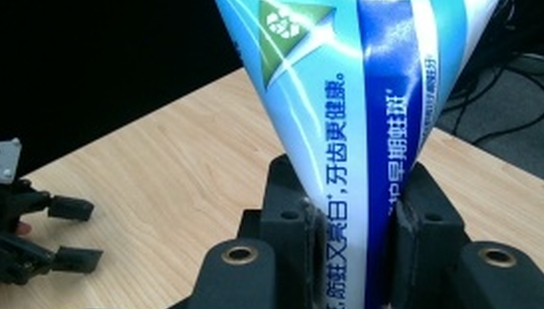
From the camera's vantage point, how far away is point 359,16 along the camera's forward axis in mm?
81

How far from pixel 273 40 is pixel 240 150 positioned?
0.452m

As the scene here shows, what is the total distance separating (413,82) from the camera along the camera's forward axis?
81 millimetres

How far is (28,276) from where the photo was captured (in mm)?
369

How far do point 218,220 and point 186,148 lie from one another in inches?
5.35

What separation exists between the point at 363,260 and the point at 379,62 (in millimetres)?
39

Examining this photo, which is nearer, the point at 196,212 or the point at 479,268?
the point at 479,268

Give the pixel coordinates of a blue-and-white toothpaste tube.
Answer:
(355, 144)

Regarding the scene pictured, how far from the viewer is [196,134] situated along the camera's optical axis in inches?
22.51

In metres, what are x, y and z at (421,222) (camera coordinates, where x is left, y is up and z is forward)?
(-0.026, -0.012, 0.073)

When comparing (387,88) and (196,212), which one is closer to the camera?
(387,88)

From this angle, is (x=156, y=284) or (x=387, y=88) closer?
(x=387, y=88)

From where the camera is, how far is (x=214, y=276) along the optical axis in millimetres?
67

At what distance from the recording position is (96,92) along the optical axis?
846 mm

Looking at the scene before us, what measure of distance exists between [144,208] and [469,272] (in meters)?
0.451

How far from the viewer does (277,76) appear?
84 mm

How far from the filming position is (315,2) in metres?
0.083

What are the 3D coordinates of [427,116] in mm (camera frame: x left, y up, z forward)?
(-30, 7, 83)
